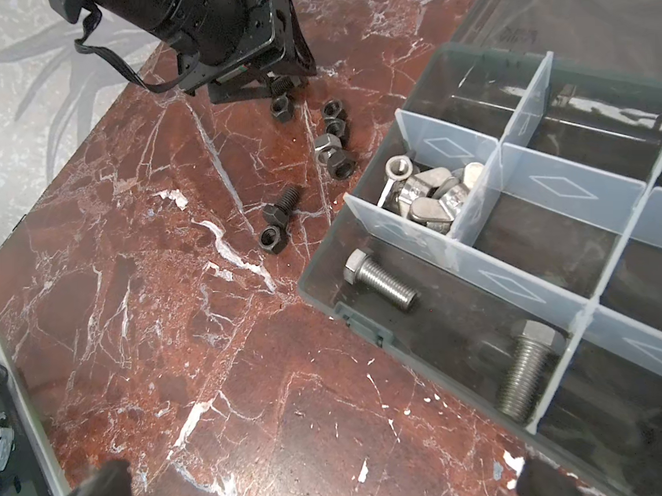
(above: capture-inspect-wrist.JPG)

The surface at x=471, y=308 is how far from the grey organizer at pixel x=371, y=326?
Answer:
7.3 centimeters.
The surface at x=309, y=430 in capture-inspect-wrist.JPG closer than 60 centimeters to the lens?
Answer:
Yes.
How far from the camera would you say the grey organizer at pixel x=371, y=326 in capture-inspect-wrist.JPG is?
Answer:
22.5 centimeters.
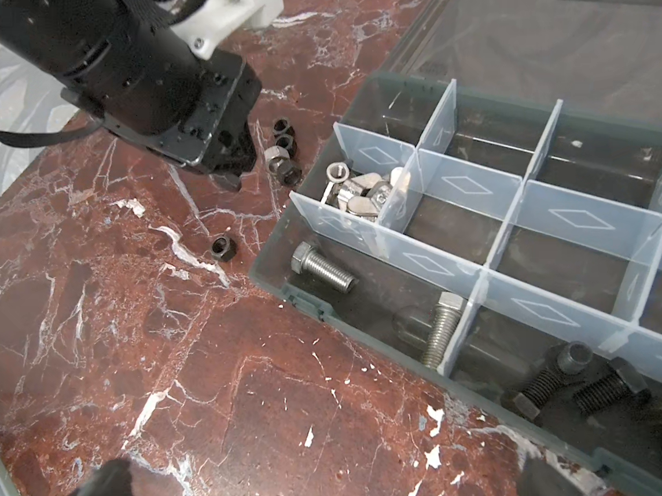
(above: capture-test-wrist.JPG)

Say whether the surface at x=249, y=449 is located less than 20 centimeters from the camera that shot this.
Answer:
No.
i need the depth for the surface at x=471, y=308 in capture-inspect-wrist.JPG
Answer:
25.4 centimeters.
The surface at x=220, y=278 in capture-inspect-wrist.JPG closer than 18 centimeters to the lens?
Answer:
No.
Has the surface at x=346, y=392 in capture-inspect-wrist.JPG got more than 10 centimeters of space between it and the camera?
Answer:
Yes.
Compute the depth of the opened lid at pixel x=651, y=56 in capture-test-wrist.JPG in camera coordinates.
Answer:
32.2 centimeters.
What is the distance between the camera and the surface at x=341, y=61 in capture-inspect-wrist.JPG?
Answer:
38.7 centimeters.
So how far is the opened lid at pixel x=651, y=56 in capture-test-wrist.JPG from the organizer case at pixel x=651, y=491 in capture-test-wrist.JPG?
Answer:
30.6 centimeters.
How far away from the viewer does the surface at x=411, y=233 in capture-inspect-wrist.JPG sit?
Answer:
24.3 centimeters.
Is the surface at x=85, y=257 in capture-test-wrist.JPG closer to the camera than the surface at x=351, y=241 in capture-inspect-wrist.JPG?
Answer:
No.
